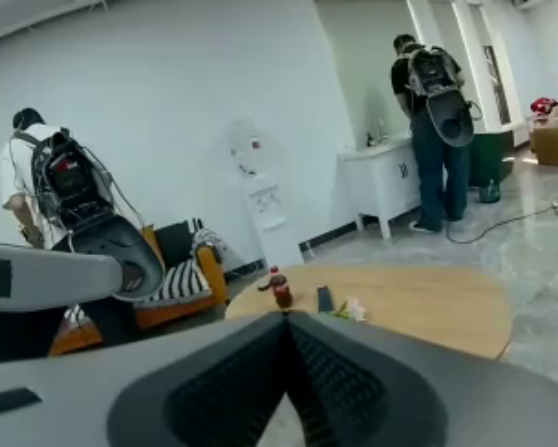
(1) Of the point at [525, 185] and the table seen at [434, 303], which is a longer way from the camera?
Solution: Between the point at [525, 185] and the table seen at [434, 303], the greater distance from the camera belongs to the point at [525, 185].
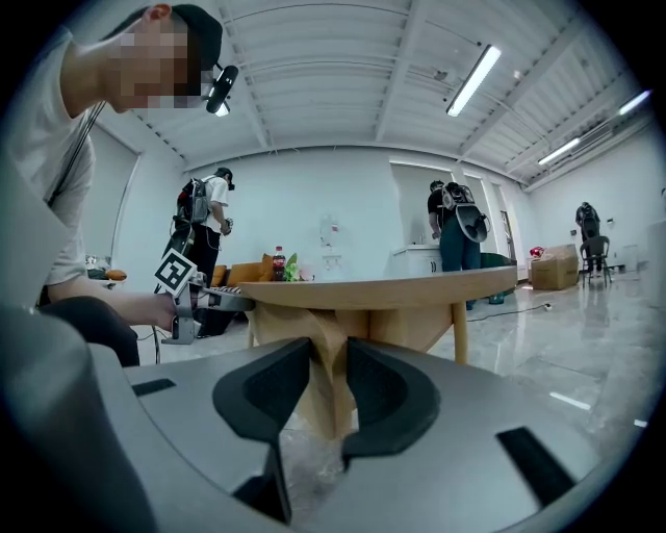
(2) Of the point at [356, 129] and the slim table leg seen at [458, 327], which is a longer way from the camera?
Solution: Between the point at [356, 129] and the slim table leg seen at [458, 327], the greater distance from the camera belongs to the point at [356, 129].
